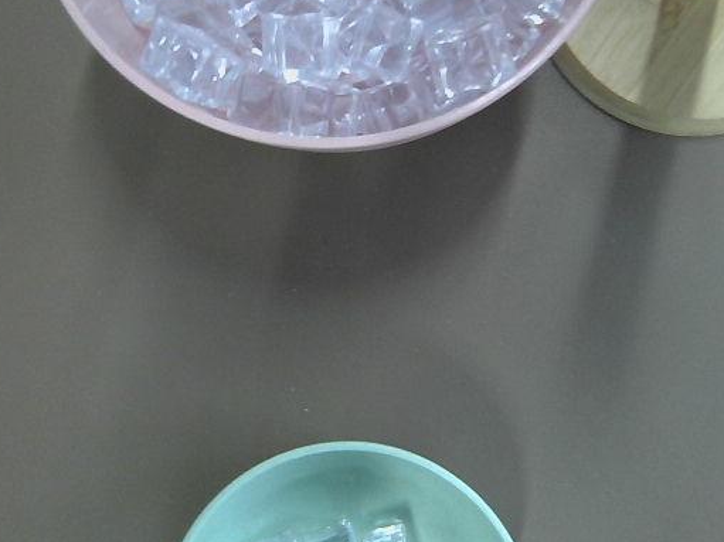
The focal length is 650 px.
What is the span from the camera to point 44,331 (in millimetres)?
308

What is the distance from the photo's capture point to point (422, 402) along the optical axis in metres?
0.299

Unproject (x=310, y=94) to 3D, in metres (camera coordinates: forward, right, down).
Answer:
(0.241, -0.019, -0.065)

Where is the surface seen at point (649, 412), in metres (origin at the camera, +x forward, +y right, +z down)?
(0.294, 0.130, 0.064)

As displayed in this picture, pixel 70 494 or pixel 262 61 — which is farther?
pixel 70 494

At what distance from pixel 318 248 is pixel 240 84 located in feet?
0.304

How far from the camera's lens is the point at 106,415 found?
1.001 ft

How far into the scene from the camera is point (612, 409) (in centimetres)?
29.5

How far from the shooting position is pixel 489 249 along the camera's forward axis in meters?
0.301

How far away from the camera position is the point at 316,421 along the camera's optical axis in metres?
0.301

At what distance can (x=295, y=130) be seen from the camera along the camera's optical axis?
0.235 m

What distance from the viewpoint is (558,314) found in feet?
0.978

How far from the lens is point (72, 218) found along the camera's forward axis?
31.0 centimetres

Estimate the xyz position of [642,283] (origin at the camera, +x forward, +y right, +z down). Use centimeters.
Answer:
(29.7, 12.9, 0.6)

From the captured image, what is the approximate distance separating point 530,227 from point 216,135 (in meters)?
0.153

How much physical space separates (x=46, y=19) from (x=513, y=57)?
22.8 centimetres

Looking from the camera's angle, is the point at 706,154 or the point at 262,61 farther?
the point at 706,154

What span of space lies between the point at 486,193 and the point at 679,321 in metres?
0.106

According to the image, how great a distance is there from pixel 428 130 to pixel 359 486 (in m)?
0.162

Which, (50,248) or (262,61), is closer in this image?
(262,61)

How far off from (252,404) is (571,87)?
0.687ft
